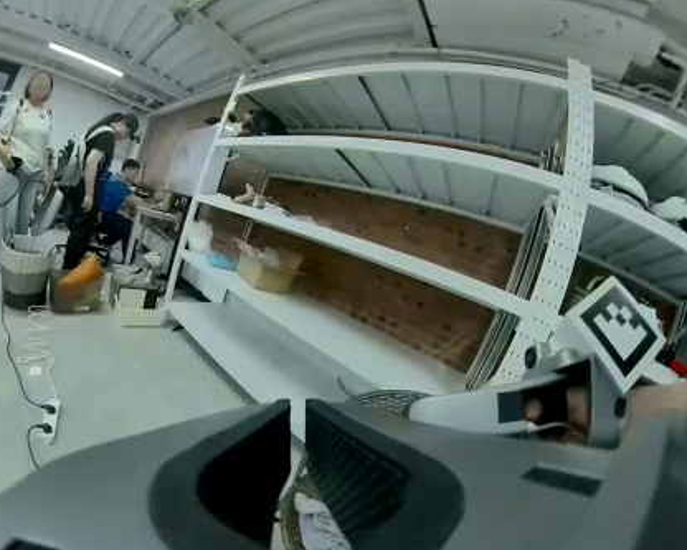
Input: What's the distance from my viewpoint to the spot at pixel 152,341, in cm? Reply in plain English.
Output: The spot at pixel 152,341 sits 131.8 centimetres from the camera.
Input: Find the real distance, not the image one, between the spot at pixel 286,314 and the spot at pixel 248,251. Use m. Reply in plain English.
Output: The real-world distance between the spot at pixel 286,314 and the spot at pixel 248,251 is approximately 0.456 metres.
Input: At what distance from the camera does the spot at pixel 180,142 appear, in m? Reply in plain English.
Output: From where the picture was taken, the spot at pixel 180,142 is about 2.149 metres away.
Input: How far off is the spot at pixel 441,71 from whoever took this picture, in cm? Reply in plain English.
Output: The spot at pixel 441,71 is at a depth of 89.0 centimetres.
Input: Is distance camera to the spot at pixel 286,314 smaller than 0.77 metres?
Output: Nope
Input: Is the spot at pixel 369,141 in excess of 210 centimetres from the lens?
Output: Nope
